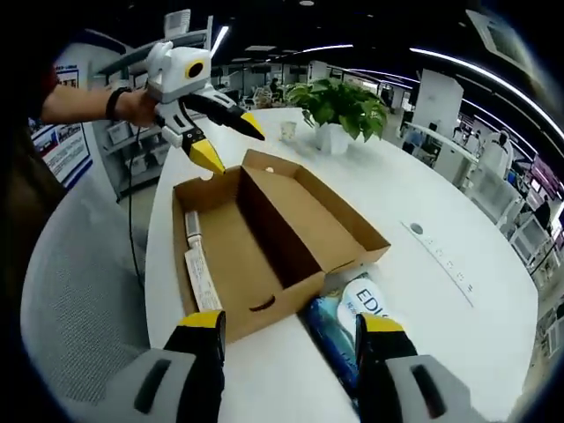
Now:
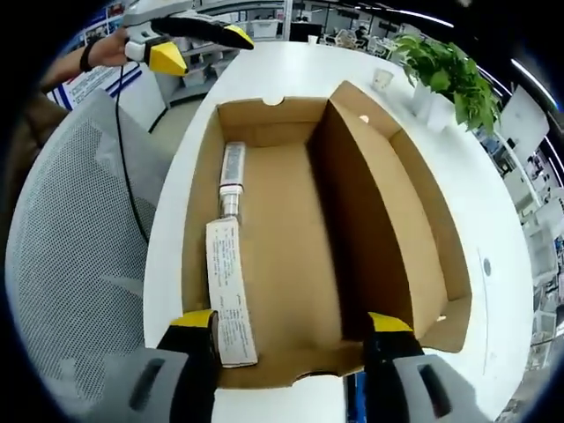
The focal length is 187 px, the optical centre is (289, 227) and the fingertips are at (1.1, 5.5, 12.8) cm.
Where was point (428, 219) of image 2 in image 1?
[336, 217]
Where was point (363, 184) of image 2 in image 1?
[273, 214]
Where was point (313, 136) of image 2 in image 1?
[238, 193]
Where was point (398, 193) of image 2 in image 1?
[302, 211]
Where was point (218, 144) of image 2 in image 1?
[180, 213]
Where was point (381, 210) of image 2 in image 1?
[287, 227]
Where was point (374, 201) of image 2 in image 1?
[281, 222]
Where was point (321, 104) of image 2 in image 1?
[237, 170]
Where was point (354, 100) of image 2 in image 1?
[258, 160]
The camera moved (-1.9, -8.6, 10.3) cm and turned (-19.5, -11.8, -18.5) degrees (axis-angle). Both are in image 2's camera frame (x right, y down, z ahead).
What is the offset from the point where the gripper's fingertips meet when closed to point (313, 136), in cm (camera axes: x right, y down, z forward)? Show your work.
Same point in image 1: (238, 193)
Lens distortion: too large to triangulate
Depth by eye ≈ 26.1 cm
Right of the camera ≈ 3.6 cm
Down from the camera ≈ -14.1 cm
From the fingertips = (right, down, depth) − fingertips = (3.6, -14.1, 26.1) − (1.1, 5.5, 12.8) = (2.5, -19.6, 13.3) cm
If I closed now, would that point be between the fingertips? no
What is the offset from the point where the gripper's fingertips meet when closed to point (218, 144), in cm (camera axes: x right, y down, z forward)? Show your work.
Same point in image 1: (180, 213)
Lens distortion: significant, but it mostly cancels in the depth
Corrected for the turn = (180, 213) rotated by (19.5, 11.8, 18.5) degrees = (238, 120)
Shift in y = 120 − 144 = -24 px
Pixels from centre = 120 − 227 = -107 px
Depth = (focal length × move down − pixels from centre × move ahead) ÷ shift = (187 × (-8.6) − (-107) × 10.3) ÷ (-24) = (-1608.2 − (-1102.1)) ÷ (-24) = -506.1 ÷ (-24) = 21.1 cm
Right of the camera ≈ -9.3 cm
Down from the camera ≈ -10.6 cm
From the fingertips = (right, down, depth) − fingertips = (-9.3, -10.6, 21.1) − (1.1, 5.5, 12.8) = (-10.4, -16.1, 8.3) cm
If I closed now, would that point be between the fingertips? no
